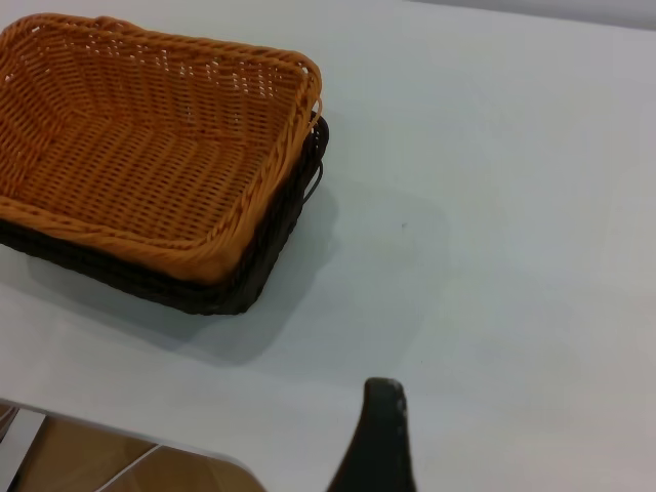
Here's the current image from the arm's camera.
Find the depth of the spot at pixel (139, 388).
19.5 inches

please estimate depth for the spot at pixel (395, 319)
20.4 inches

Check: the spot at pixel (515, 304) nearer than 12 inches to camera? True or false?
false

Distance of the spot at pixel (354, 120) from camera < 10 inches? True or false?
false

Straight-line distance, the spot at pixel (205, 194) to the spot at pixel (354, 120)?
7.5 inches

Checking: how far is the spot at pixel (395, 319) from the spot at pixel (139, 388)?
8.4 inches

